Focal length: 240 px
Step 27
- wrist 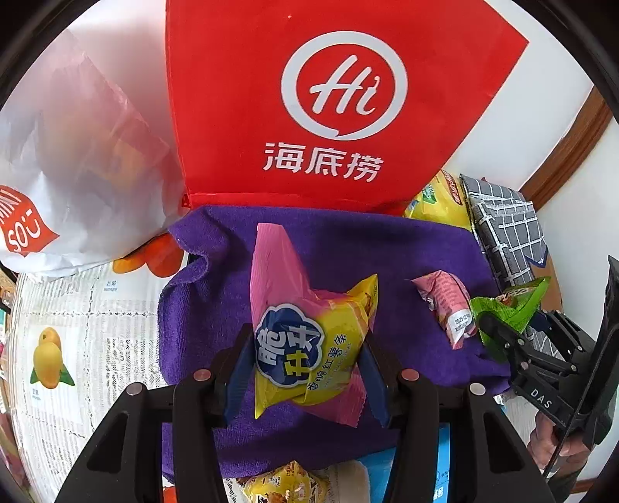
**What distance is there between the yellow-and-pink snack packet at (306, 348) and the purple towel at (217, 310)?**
11.3 cm.

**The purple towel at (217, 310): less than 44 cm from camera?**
Yes.

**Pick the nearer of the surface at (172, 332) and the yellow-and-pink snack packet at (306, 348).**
The yellow-and-pink snack packet at (306, 348).

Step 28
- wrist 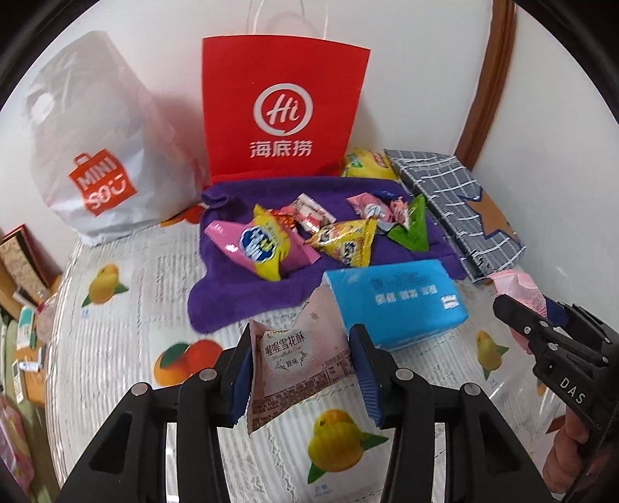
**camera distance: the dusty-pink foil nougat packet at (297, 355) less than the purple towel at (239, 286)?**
Yes.

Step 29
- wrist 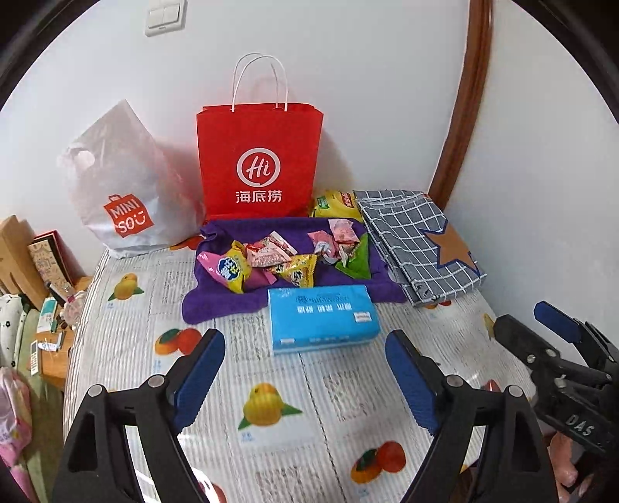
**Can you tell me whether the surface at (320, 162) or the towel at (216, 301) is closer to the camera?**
The towel at (216, 301).

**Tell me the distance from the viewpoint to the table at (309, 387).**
30.6 cm.

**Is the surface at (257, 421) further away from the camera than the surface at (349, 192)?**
No.

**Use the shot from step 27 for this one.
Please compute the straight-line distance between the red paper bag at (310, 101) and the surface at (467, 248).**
25.5 cm.

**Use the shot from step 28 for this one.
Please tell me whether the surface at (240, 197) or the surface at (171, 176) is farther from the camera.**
The surface at (240, 197).

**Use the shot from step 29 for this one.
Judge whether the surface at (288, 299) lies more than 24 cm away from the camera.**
Yes.

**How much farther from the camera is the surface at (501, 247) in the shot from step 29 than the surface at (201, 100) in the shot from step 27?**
38.3 cm.

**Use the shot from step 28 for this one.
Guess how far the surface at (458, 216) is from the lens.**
39.6 cm.

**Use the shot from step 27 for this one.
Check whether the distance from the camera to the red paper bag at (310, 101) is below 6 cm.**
No.

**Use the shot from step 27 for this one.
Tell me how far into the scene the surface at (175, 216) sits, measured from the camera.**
21.0 cm.

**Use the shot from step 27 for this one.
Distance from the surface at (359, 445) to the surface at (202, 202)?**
23.1 cm.

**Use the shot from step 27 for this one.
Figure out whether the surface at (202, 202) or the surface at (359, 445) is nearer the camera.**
The surface at (359, 445).

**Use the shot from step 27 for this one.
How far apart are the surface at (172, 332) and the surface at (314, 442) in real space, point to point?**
12.8 cm.

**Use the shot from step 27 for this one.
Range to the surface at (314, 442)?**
14.0 cm.

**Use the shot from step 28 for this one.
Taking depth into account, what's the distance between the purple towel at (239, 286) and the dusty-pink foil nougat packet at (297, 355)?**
15.0 cm.

